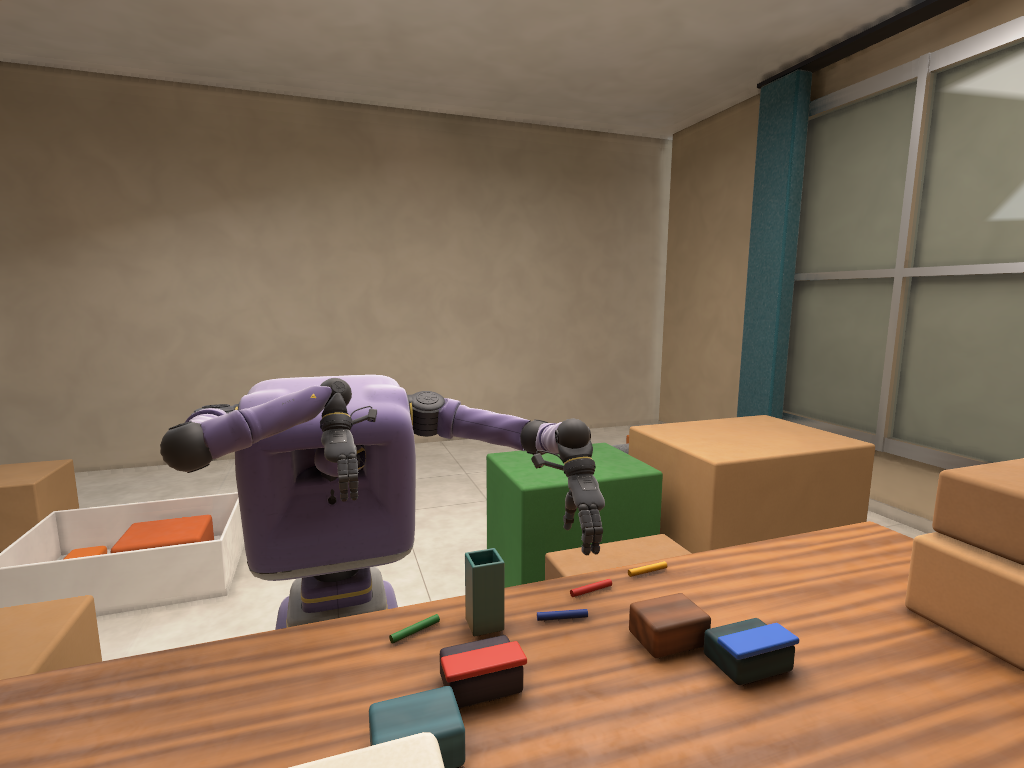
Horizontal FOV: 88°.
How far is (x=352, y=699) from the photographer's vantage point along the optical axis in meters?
0.83

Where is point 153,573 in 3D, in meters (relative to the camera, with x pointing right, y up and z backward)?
(-1.612, -0.852, -2.383)

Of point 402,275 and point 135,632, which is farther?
point 402,275

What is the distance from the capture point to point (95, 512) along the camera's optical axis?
111.51 inches

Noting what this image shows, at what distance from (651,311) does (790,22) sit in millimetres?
2932

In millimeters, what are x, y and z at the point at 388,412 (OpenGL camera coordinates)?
(-301, -69, -1291)

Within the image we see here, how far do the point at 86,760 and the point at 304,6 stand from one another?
11.659ft

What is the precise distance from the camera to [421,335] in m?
4.98

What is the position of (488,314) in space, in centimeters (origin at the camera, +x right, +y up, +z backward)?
(-22.9, 67.7, -515.8)

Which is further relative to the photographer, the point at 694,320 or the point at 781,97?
the point at 694,320

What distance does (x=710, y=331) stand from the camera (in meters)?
4.94

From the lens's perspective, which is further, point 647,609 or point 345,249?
point 345,249

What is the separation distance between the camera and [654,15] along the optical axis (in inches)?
121.63

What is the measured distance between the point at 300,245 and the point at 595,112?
111.60 inches

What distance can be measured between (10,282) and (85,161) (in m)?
1.05

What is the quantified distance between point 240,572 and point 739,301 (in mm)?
4186

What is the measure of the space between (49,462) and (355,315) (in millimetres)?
2349

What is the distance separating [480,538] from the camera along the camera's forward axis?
3.10 meters

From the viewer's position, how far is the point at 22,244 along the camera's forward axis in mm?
3914

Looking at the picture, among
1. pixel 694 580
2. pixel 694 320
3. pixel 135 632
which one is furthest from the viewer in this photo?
pixel 694 320

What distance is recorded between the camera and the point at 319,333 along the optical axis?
4680 millimetres

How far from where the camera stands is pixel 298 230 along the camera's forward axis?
4500 millimetres

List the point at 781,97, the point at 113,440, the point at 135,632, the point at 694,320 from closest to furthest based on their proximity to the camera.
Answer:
the point at 135,632
the point at 781,97
the point at 113,440
the point at 694,320
